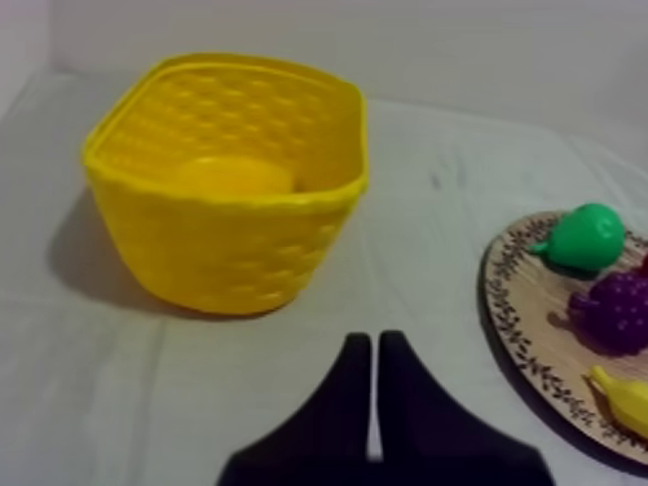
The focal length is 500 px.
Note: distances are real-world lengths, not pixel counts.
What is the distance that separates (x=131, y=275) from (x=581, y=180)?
22.24 inches

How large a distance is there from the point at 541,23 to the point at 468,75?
0.135 meters

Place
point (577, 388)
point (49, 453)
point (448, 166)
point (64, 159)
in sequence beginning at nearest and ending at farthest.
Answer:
1. point (49, 453)
2. point (577, 388)
3. point (64, 159)
4. point (448, 166)

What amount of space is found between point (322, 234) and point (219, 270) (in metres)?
0.070

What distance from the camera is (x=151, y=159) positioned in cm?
42.5

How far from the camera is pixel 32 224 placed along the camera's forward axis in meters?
0.399

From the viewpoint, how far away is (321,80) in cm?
45.0

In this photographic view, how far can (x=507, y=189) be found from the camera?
21.89 inches

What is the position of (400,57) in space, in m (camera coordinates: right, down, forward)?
(0.103, -0.258, 0.656)

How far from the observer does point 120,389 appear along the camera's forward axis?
0.977 feet

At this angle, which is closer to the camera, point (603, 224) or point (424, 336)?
point (424, 336)

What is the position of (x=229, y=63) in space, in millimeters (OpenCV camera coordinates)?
(-91, -168, 446)

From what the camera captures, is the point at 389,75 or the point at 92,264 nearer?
the point at 92,264

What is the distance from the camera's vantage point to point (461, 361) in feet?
1.169

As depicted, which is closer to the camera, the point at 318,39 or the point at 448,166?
the point at 448,166

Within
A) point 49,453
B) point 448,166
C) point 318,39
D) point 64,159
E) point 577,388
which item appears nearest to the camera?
point 49,453

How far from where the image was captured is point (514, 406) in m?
0.329

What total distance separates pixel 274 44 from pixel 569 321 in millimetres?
506

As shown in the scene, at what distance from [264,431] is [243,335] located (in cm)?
7.8

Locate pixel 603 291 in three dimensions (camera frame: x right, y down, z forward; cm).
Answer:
(23.4, 4.1, 37.2)

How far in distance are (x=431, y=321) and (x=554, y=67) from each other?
0.496 m

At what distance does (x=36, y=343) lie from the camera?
1.017 feet

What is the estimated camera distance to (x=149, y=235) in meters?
0.300
